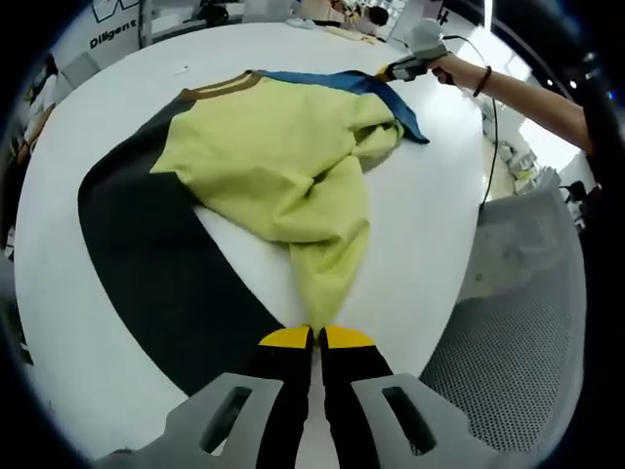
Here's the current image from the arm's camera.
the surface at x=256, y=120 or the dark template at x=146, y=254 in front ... the dark template at x=146, y=254
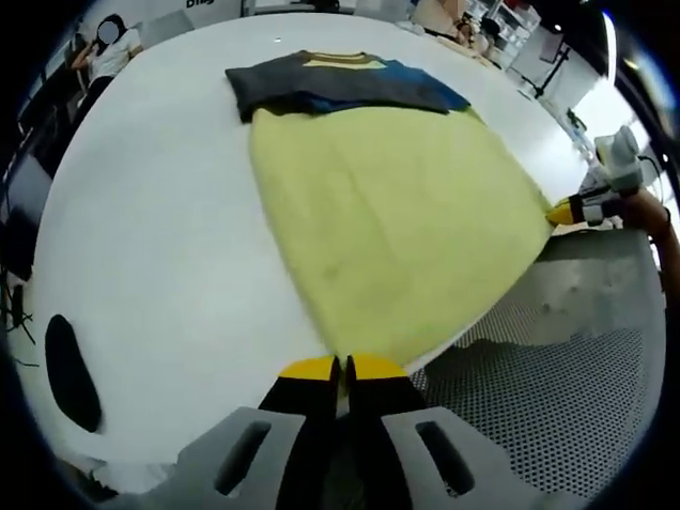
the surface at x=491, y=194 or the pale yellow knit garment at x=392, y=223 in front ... the pale yellow knit garment at x=392, y=223
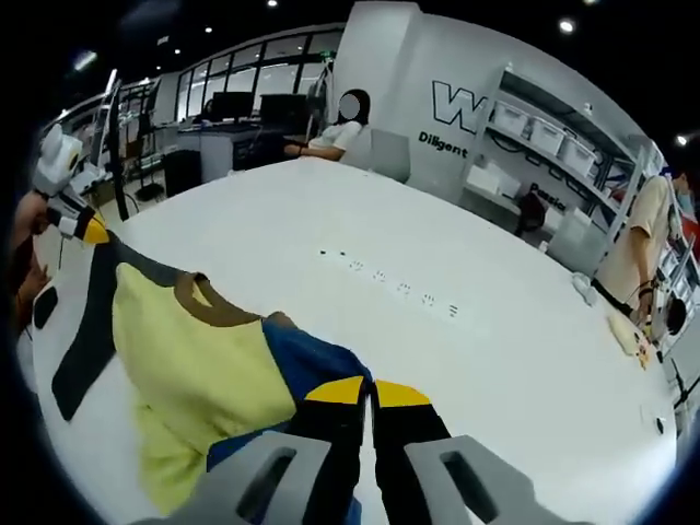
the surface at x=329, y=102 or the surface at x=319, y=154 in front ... the surface at x=319, y=154
